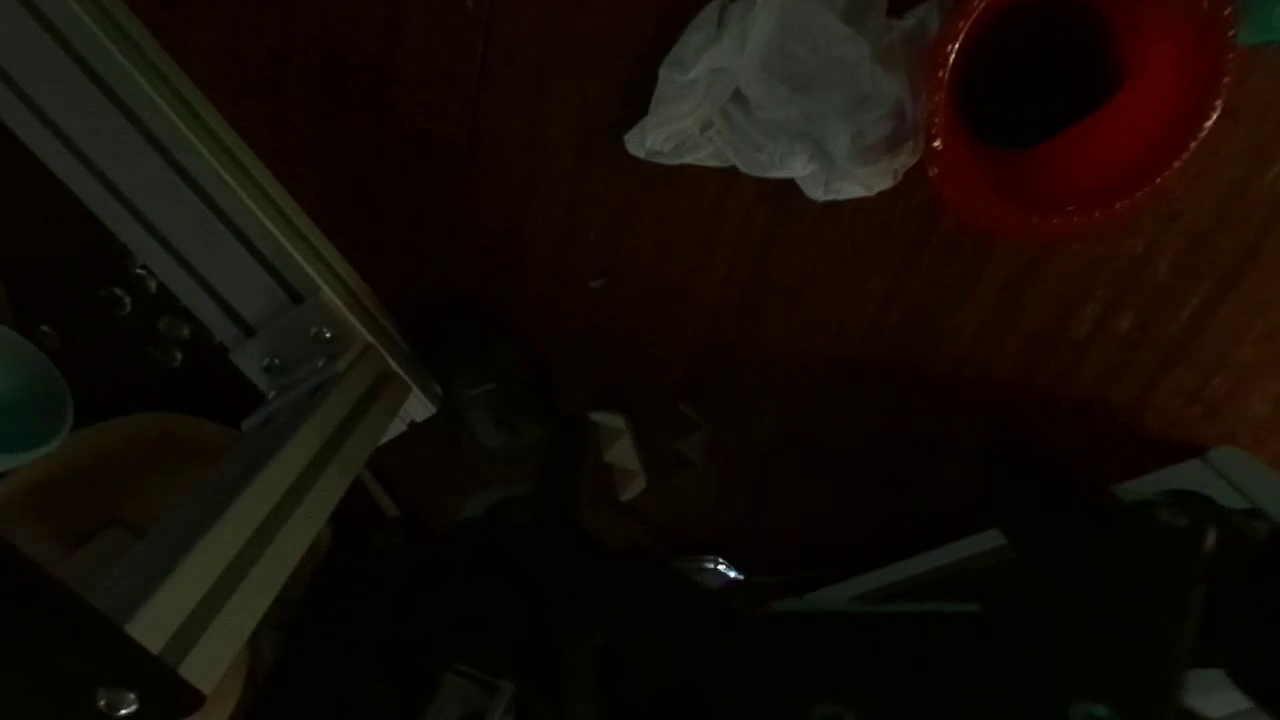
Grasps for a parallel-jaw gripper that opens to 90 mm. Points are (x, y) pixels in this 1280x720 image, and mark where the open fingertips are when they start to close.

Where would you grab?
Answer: [[589, 444], [657, 441]]

